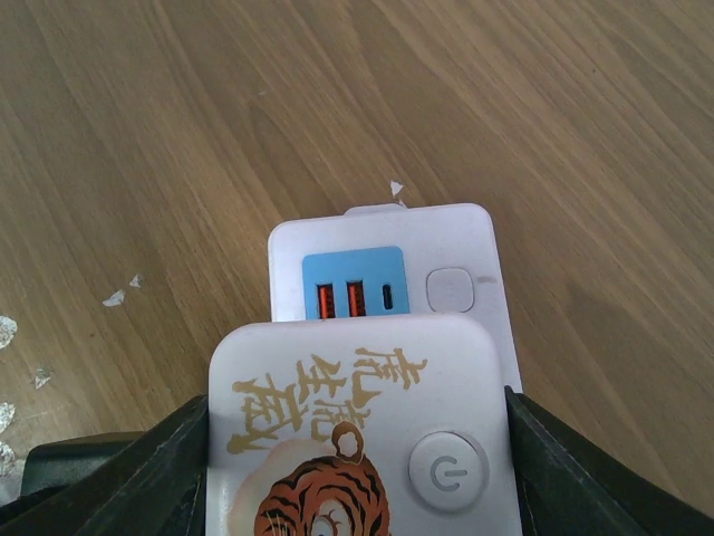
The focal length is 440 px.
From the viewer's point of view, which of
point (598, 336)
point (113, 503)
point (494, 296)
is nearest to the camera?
point (113, 503)

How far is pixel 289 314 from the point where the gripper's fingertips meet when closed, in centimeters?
5.5

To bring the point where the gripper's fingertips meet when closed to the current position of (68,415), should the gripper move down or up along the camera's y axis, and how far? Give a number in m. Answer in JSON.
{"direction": "down", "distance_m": 0.023}

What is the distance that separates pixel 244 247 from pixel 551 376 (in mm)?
132

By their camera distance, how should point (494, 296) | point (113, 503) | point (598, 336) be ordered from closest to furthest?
point (113, 503), point (494, 296), point (598, 336)

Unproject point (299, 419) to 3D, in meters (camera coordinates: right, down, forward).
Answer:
(-0.011, 0.027, 0.079)

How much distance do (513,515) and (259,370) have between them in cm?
5.2

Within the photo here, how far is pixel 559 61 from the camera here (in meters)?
0.200

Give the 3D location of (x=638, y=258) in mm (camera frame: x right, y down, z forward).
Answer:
(114, -5, 177)

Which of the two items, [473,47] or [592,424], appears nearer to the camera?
[592,424]

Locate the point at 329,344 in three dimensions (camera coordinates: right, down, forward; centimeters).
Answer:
(-0.6, 1.4, 8.3)

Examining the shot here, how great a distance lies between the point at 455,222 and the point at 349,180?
5.7cm

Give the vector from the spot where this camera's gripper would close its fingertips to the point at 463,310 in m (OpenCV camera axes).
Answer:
(0.033, -0.020, 0.046)

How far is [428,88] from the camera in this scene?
0.198 m

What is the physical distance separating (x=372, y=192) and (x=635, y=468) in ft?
0.475

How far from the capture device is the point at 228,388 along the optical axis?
0.082m

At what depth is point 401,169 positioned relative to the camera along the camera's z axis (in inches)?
7.40

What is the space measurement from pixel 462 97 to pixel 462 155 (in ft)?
0.095

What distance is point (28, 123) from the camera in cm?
19.7

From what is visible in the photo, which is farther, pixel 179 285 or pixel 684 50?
pixel 684 50

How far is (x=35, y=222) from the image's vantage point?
185 millimetres

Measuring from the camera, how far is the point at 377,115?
19.5 centimetres

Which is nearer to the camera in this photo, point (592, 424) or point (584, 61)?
point (592, 424)

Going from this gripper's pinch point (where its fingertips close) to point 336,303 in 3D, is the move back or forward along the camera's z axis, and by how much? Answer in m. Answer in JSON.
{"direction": "forward", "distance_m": 0.047}

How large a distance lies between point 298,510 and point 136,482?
0.027 m

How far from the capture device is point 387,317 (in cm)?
8.6

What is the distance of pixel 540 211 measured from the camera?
0.182m
